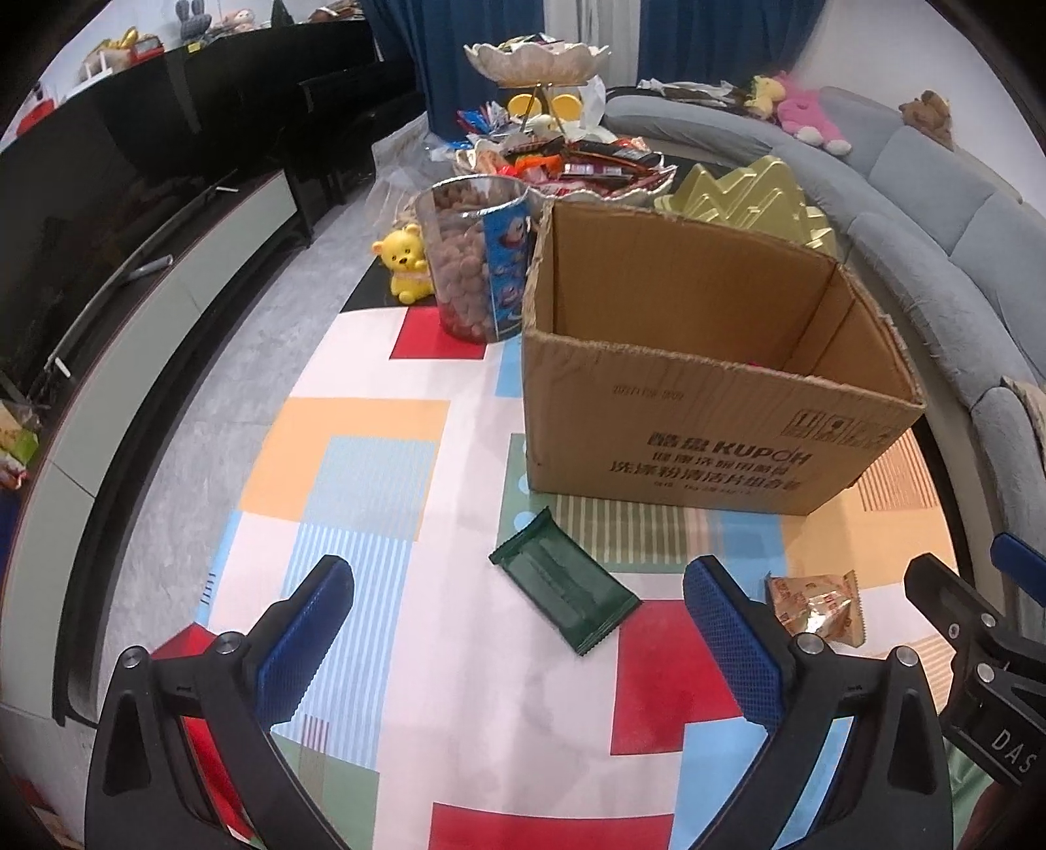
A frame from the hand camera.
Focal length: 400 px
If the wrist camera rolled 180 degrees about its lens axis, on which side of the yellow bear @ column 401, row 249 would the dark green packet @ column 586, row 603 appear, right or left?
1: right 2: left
2
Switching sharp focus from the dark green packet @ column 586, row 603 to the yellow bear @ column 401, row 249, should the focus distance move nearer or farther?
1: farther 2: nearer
1
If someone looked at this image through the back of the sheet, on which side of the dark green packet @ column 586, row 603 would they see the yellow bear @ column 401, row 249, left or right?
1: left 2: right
2
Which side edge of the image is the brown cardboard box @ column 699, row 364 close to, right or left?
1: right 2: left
1
